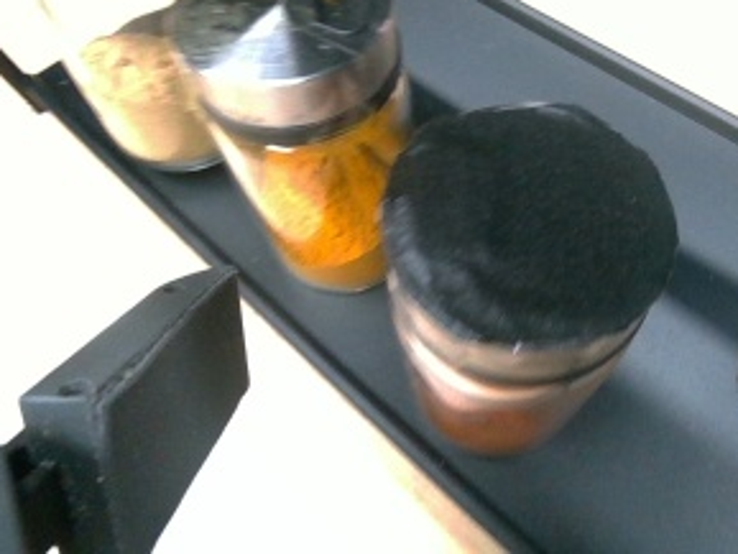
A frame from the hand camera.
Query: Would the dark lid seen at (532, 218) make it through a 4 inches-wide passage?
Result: yep
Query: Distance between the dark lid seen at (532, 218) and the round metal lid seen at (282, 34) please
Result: 2.7 inches
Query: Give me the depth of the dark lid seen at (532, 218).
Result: 3.9 inches
